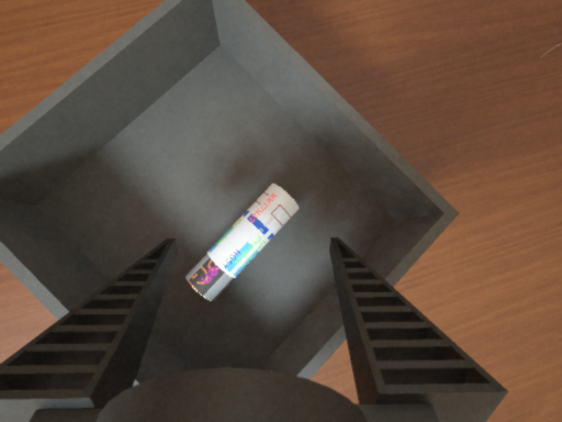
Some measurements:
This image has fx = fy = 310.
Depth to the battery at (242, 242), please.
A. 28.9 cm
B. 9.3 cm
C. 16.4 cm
C. 16.4 cm

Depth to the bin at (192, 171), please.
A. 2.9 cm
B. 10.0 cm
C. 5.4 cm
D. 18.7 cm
D. 18.7 cm

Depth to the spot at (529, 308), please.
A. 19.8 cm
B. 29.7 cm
A. 19.8 cm

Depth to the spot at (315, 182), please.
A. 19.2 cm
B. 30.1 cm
A. 19.2 cm

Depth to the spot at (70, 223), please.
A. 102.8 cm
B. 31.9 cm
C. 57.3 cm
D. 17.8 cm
D. 17.8 cm

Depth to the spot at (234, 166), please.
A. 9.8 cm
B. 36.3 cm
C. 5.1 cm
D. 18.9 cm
D. 18.9 cm

